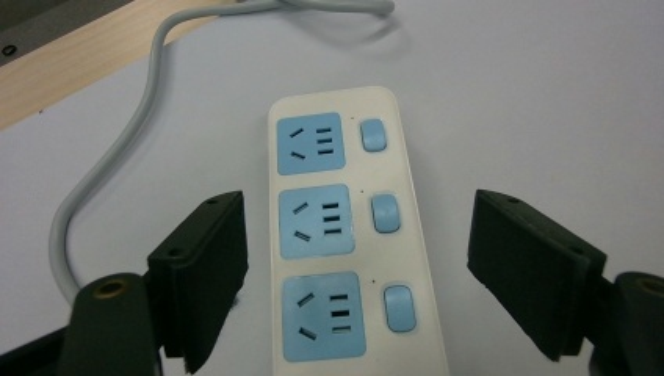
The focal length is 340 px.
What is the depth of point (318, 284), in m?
0.15
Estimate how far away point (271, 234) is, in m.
0.16
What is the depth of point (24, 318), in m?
0.18
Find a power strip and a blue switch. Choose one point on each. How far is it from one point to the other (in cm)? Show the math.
Power strip: pixel (356, 326), depth ≈ 14.1 cm
Blue switch: pixel (384, 201), depth ≈ 16.1 cm
Difference across the image ≈ 5.4 cm
Depth difference = 16.1 − 14.1 = 2.0 cm
Total distance = √(difference across the image² + depth difference²) = √(5.4² + 2.0²) = 5.8 cm
